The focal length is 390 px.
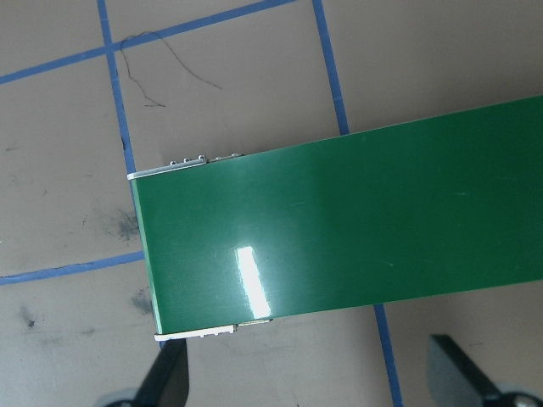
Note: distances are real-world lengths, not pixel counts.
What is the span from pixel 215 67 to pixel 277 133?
102 mm

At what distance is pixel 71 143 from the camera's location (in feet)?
1.511

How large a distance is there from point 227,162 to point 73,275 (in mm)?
249

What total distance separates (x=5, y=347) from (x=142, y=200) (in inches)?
11.29

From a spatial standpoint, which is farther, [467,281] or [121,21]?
[121,21]

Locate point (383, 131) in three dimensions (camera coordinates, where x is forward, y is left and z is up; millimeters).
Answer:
(349, -95, 62)

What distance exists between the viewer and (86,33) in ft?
1.502

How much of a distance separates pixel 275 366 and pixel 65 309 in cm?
25.6

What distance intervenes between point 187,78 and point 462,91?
0.293m

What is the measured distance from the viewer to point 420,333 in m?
0.403

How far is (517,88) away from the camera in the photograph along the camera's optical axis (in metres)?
0.390

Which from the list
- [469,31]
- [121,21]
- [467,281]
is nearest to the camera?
[467,281]

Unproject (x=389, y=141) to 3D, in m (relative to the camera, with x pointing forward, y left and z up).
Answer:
(0.348, -0.101, 0.053)

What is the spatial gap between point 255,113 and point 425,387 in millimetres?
338

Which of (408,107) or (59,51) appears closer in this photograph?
(408,107)

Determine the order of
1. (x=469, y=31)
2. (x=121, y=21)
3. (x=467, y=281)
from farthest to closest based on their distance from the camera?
(x=121, y=21) → (x=469, y=31) → (x=467, y=281)

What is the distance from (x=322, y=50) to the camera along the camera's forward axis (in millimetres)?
418

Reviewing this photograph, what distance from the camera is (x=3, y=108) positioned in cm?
47.4

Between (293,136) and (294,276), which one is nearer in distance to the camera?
(294,276)

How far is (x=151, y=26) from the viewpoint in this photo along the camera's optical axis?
44.6cm

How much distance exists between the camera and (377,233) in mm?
351

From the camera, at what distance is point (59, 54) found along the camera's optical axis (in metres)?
0.463

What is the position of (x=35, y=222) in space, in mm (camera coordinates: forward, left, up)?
(468, 288, -26)
